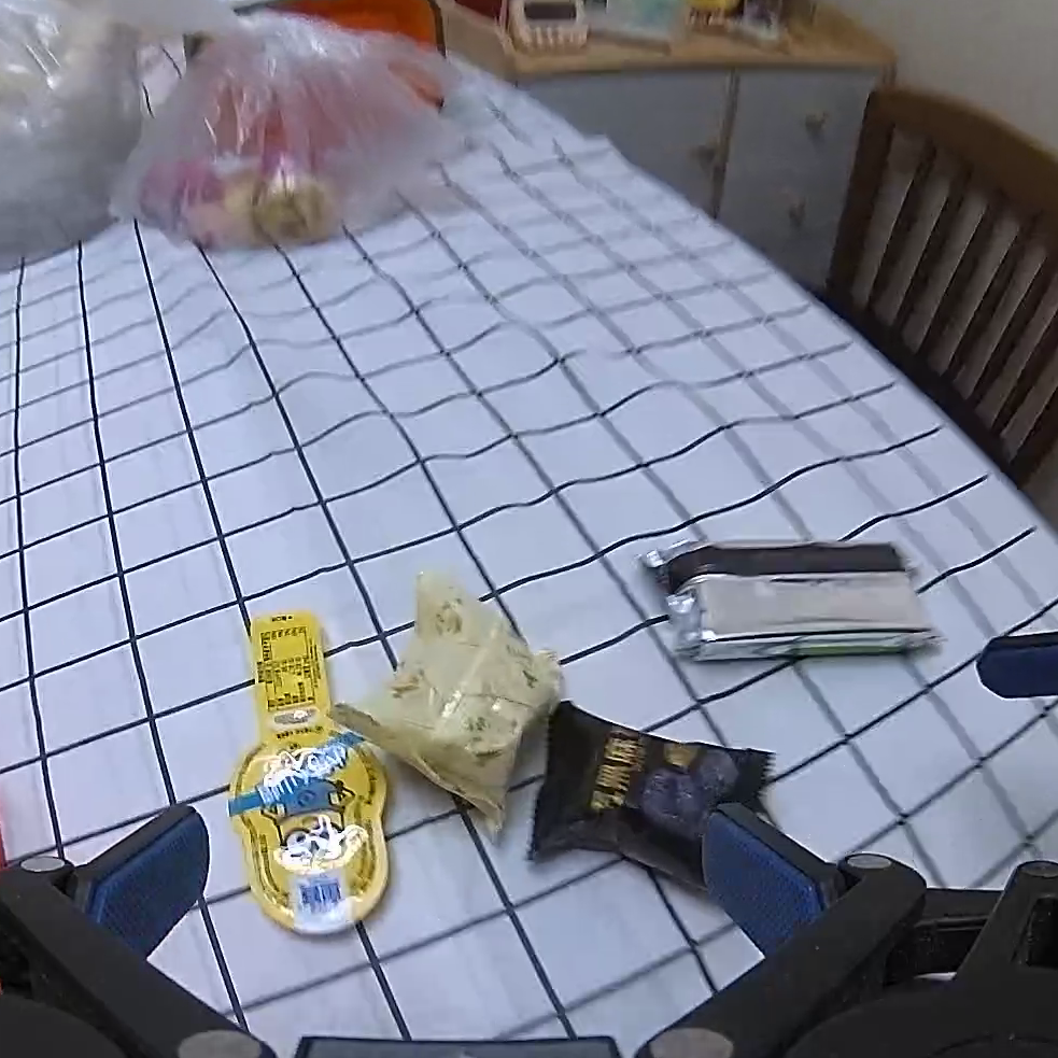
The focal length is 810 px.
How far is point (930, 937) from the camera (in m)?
0.079
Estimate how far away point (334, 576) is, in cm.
32.2
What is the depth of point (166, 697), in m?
0.291
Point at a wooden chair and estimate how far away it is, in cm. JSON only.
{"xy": [993, 259], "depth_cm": 76.4}
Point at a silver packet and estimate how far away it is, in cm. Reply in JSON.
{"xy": [789, 609], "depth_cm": 28.1}
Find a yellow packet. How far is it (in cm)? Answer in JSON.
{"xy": [310, 830], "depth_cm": 25.1}
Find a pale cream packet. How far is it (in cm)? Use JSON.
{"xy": [466, 711], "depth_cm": 23.7}
